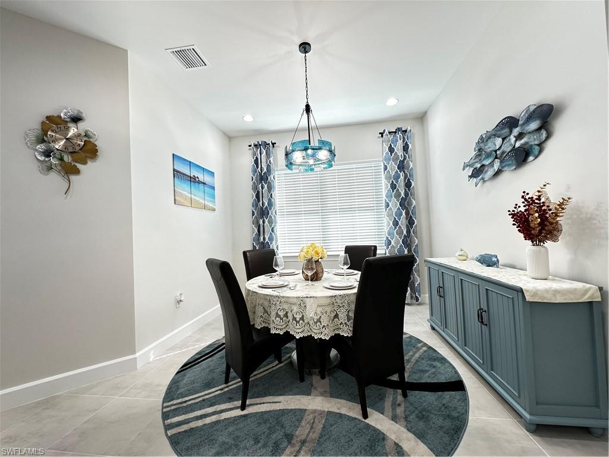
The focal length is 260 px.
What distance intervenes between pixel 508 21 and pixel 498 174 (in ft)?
3.84

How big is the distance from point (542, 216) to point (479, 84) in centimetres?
159

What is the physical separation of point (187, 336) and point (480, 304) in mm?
3005

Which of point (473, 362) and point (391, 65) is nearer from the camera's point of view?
point (473, 362)

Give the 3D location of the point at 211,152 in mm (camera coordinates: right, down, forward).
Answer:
(-1407, -1146, 3914)

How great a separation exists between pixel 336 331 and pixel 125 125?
255cm

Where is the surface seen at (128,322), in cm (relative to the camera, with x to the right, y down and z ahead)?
(-159, 85, 233)

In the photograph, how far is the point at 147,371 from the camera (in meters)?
2.29

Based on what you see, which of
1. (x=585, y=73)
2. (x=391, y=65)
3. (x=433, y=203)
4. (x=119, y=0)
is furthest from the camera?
(x=433, y=203)

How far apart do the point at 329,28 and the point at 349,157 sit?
2128mm

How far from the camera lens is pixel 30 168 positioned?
1.96 meters

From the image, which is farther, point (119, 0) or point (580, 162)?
point (119, 0)

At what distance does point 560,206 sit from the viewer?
1528 mm

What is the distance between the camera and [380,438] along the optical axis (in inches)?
56.6

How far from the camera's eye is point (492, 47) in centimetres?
223

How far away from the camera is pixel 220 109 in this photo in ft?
11.7

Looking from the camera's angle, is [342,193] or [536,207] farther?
[342,193]

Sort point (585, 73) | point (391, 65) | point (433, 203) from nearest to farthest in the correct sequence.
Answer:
point (585, 73) < point (391, 65) < point (433, 203)

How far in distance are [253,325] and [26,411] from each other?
1631 millimetres

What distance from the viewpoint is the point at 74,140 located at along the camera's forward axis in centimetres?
211

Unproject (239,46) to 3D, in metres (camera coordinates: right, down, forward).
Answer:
(-0.60, -1.69, 2.40)

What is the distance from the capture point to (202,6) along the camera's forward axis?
1.96 m

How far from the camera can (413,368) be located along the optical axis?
2.16 meters
